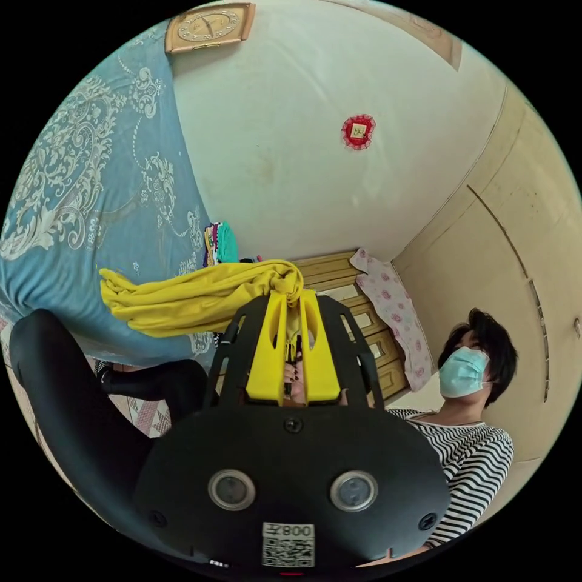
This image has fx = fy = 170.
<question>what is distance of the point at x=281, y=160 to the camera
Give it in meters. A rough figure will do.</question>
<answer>~1.4 meters</answer>
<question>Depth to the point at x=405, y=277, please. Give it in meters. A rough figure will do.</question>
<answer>~3.8 meters</answer>
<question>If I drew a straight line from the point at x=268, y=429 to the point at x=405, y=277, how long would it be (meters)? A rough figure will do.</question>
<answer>~4.8 meters</answer>
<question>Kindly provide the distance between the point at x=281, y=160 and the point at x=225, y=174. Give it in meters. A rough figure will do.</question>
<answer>~0.6 meters</answer>
